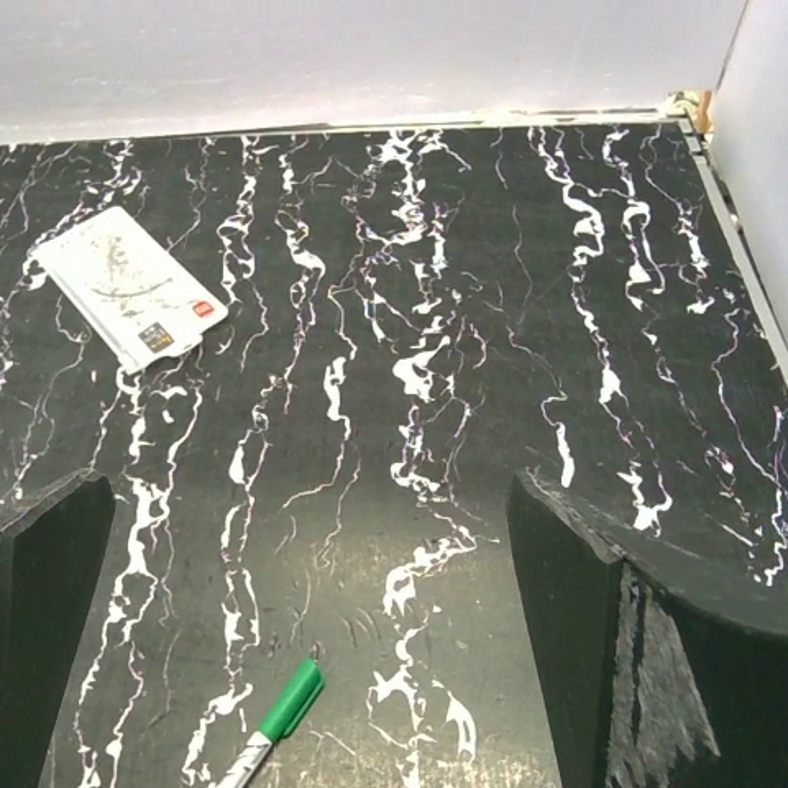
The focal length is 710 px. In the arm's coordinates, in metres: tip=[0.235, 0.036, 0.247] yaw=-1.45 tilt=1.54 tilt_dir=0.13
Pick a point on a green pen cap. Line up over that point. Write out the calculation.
Green pen cap: pixel (291, 706)
Spot straight below the gripper: (367, 748)
Gap right in the picture ≈ -0.036 m
Gap up in the picture ≈ 0.017 m
Picture right, in the arm's axes = (cos(yaw), sin(yaw)) = (cos(-1.45), sin(-1.45)) = (0.121, -0.993)
Picture up, in the arm's axes = (-sin(yaw), cos(yaw)) = (0.993, 0.121)
Move = gap right * picture right + gap up * picture up = -0.036 * (0.121, -0.993) + 0.017 * (0.993, 0.121) = (0.013, 0.038) m
Goal = tip + move = (0.235, 0.036) + (0.013, 0.038) = (0.248, 0.074) m
Length of the move = sqrt(0.013^2 + 0.038^2) = 0.040 m
Lined up to begin with (within 0.02 m)? 0.040 >= 0.02, so no
